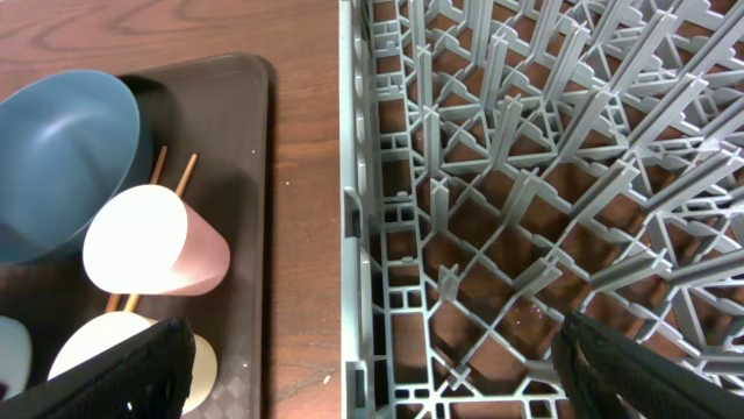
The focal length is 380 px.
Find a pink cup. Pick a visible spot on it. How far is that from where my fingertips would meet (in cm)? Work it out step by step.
Where the fingertips would meet: pixel (367, 346), depth: about 9.5 cm
Pink cup: pixel (156, 251), depth: about 24.9 cm
Forward = object depth - fingertip depth = 24.9 - 9.5 = 15.4 cm
Right of the fingertips: about -14.0 cm
Down from the fingertips: about -0.6 cm
Straight-line distance = sqrt(forward^2 + right^2 + down^2) = sqrt(15.4^2 + (-14.0)^2 + (-0.6)^2) = 20.8 cm
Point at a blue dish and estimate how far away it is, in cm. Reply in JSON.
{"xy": [76, 144], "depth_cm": 40.1}
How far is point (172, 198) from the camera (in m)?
0.26
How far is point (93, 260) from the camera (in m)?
0.25
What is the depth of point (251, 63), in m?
0.40
